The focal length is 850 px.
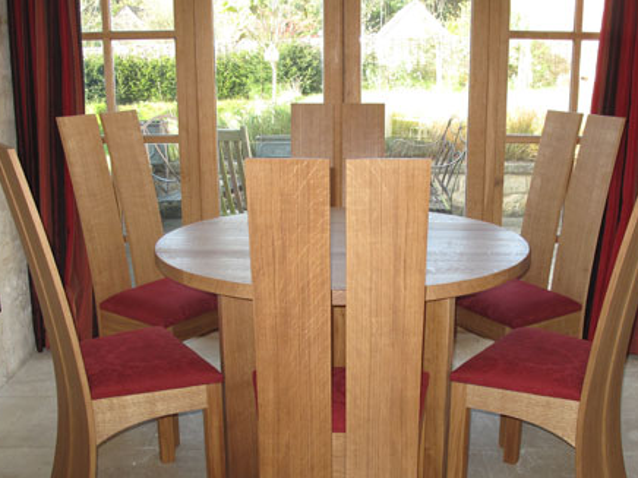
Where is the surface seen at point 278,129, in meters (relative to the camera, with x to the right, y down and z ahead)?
(-0.19, -0.53, 4.15)

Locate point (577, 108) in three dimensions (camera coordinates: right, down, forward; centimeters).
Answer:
(124, -62, 406)

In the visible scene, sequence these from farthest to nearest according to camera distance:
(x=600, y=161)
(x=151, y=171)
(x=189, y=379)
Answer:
(x=151, y=171), (x=600, y=161), (x=189, y=379)

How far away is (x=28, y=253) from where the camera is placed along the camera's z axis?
2315mm

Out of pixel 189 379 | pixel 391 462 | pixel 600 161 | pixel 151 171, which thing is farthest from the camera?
pixel 151 171

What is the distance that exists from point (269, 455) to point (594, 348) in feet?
3.02

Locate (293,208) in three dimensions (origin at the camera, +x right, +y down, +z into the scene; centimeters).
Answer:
(-6, -7, 186)

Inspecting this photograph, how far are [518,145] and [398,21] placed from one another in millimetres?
818

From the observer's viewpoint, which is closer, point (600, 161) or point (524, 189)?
point (600, 161)

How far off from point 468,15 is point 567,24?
0.46 meters

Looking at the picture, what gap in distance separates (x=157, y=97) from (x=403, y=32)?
1199mm

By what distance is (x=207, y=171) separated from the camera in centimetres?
413

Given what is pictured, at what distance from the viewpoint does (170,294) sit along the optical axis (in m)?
3.18

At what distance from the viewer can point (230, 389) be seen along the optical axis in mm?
2606

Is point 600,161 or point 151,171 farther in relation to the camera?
point 151,171

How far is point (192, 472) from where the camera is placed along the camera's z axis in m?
2.94

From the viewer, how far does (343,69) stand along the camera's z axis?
4049 millimetres

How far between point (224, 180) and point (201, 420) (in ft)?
4.20

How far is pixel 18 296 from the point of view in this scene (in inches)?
153

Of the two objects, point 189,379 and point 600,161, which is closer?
point 189,379

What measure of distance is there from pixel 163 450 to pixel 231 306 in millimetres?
763

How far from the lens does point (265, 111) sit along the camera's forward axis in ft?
13.5

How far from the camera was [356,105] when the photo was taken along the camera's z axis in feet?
12.1
